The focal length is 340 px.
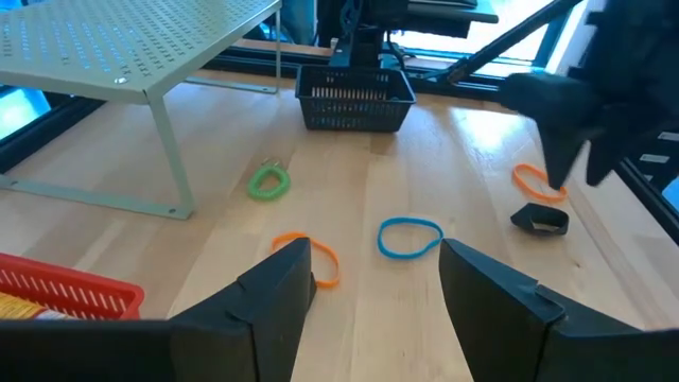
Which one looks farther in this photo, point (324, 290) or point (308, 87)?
point (308, 87)

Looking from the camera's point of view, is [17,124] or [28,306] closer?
[28,306]

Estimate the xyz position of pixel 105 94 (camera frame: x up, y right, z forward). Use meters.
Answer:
(0.070, -0.167, 0.239)

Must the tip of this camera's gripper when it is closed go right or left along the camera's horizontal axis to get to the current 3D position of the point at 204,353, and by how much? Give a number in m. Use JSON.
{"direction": "left", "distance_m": 0.027}

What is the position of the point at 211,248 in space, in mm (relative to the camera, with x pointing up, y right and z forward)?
(-48, -116, 304)

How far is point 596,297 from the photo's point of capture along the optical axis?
295mm

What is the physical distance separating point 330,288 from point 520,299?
22.8cm

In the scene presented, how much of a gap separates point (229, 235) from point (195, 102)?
28.1 cm

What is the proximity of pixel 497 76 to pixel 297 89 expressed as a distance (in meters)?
0.38

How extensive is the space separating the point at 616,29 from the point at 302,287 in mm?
303

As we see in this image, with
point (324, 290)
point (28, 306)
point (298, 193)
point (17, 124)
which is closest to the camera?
point (28, 306)

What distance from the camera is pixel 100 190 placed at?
35.0cm

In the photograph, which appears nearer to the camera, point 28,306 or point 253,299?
point 253,299

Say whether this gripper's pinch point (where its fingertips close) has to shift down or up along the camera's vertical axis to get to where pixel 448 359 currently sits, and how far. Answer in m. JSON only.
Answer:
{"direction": "down", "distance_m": 0.099}

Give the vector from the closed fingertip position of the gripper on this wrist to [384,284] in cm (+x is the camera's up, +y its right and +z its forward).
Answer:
(-5.7, 2.5, 17.9)

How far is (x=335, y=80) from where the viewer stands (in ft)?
1.72

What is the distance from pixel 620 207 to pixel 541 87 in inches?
9.68

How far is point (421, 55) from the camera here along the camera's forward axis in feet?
2.21

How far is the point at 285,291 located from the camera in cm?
7.5

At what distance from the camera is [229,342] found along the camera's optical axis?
0.05 m

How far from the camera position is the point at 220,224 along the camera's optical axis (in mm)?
327

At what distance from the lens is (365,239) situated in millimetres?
326

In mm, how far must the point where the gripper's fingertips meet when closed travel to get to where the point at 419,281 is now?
201

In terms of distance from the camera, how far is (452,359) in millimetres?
245

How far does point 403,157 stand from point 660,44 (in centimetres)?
25.1

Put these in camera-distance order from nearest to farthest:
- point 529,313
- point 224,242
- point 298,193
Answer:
1. point 529,313
2. point 224,242
3. point 298,193

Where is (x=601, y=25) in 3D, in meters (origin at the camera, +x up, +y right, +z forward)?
(0.129, 0.198, 0.260)
